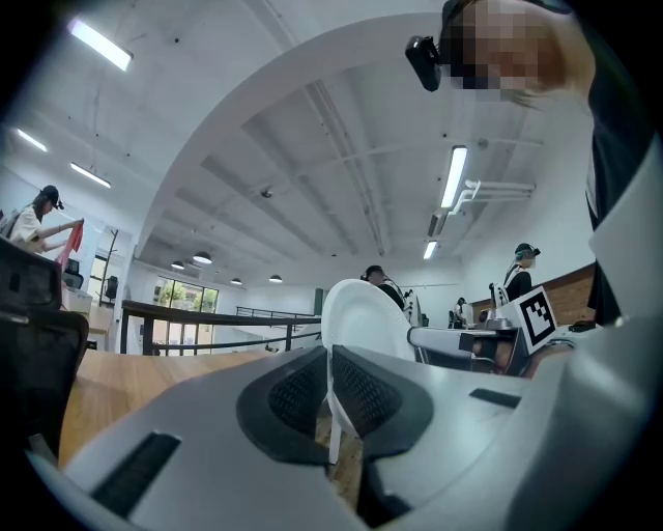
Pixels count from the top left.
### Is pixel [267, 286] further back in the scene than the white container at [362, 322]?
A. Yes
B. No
A

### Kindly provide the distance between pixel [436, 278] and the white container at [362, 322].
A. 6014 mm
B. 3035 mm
A

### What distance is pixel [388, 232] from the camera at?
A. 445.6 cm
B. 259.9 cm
A

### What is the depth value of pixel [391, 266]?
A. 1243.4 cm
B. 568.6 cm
B

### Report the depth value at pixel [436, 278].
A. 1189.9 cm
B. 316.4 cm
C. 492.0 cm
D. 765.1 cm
C

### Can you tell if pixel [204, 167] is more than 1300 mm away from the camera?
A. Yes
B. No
A

